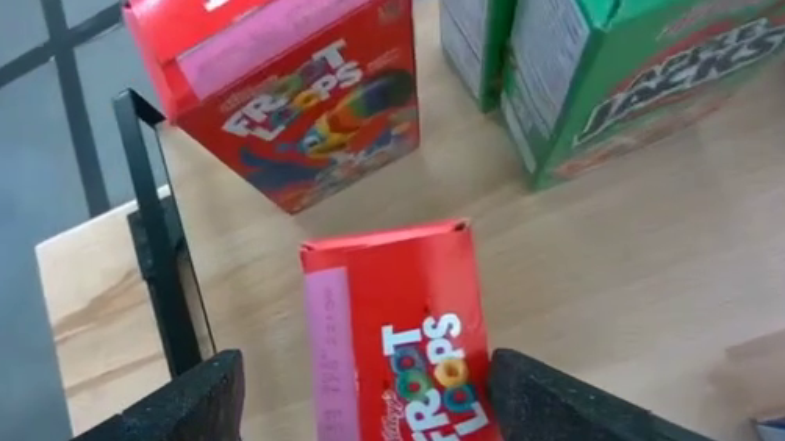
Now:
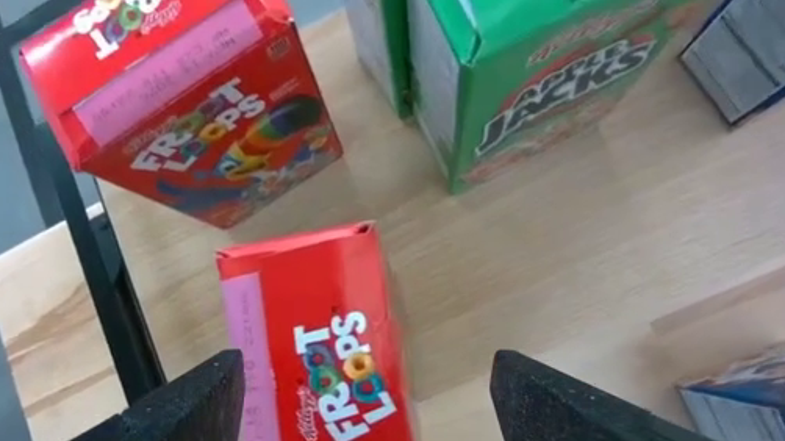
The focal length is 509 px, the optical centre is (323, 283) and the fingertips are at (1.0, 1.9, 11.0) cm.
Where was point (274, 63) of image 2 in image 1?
[381, 27]
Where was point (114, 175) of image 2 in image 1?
[205, 136]
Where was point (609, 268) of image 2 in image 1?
[693, 282]
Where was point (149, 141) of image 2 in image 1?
[245, 101]
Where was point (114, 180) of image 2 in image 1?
[203, 142]
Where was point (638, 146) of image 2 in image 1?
[737, 152]
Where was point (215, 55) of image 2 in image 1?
[326, 11]
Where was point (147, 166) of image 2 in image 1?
[237, 130]
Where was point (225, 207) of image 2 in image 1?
[298, 189]
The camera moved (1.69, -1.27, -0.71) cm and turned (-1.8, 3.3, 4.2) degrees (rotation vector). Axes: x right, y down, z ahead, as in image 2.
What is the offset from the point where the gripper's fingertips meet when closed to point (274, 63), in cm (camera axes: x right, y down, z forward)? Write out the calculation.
Same point in image 1: (381, 27)
Lens distortion: small
Without the rotation = (381, 27) rotated by (1.8, -3.3, -4.2) degrees = (333, 5)
Parallax in x = 333 - 274 = 59 px
Pixels from centre = 333 - 323 = 10 px
Depth = (focal length * move right - pixels from centre * move ahead) / parallax = (509 * 1.69 - 10 * (-0.71)) / 59 = (860.21 - (-7.1)) / 59 = 867.31 / 59 = 14.7 cm
Right of the camera = (x - centre x) * depth / focal length = (274 - 323) * 14.7 / 509 = -1.4 cm
Down from the camera = (y - centre y) * depth / focal length = (63 - 283) * 14.7 / 509 = -6.4 cm
Offset = (right, down, depth) - fingertips = (-1.4, -6.4, 14.7) - (1.0, 1.9, 11.0) = (-2.4, -8.3, 3.7) cm
If I closed now, would that point be between the fingertips? no
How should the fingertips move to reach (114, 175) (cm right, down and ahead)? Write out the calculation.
Same point in image 1: (205, 136)
Lens distortion: small
Without the rotation = (205, 136) rotated by (1.8, -3.3, -4.2) degrees = (161, 126)
Parallax in y = 126 - 175 = -49 px
Pixels from centre = 126 - 283 = -157 px
Depth = (focal length * move down - pixels from centre * move ahead) / parallax = (509 * (-1.27) - (-157) * (-0.71)) / (-49) = (-646.43 - 111.47) / (-49) = -757.9 / (-49) = 15.5 cm
Right of the camera = (x - centre x) * depth / focal length = (114 - 323) * 15.5 / 509 = -6.4 cm
Down from the camera = (y - centre y) * depth / focal length = (175 - 283) * 15.5 / 509 = -3.3 cm
Offset = (right, down, depth) - fingertips = (-6.4, -3.3, 15.5) - (1.0, 1.9, 11.0) = (-7.4, -5.2, 4.5) cm
If I closed now, would that point be between the fingertips? no
